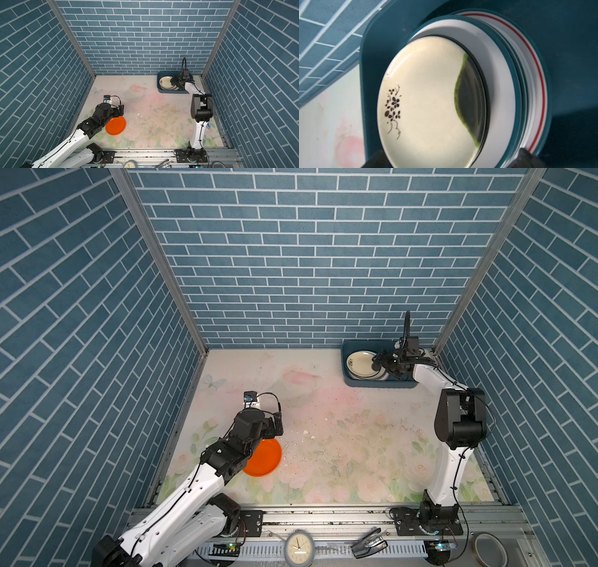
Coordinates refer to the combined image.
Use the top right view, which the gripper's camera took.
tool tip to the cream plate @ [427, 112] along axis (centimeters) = 8.0
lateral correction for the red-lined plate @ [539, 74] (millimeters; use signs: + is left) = -88
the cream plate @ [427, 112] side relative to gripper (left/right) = left
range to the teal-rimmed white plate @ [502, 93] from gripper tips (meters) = 0.073
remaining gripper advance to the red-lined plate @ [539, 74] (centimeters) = 6.4
